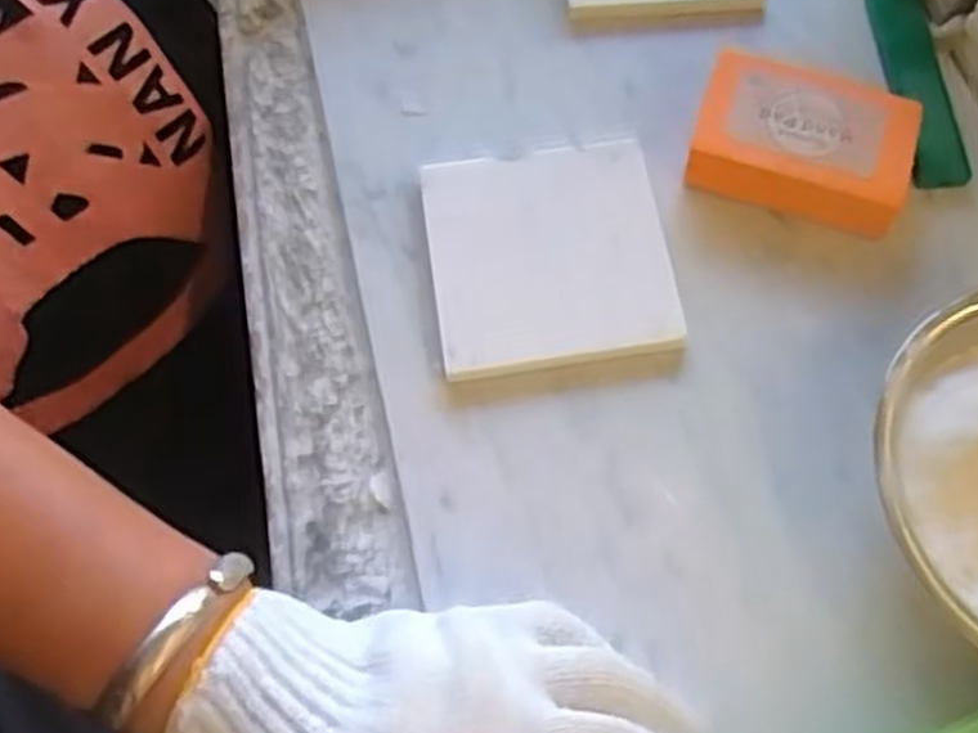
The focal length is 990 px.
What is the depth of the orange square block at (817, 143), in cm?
44.9
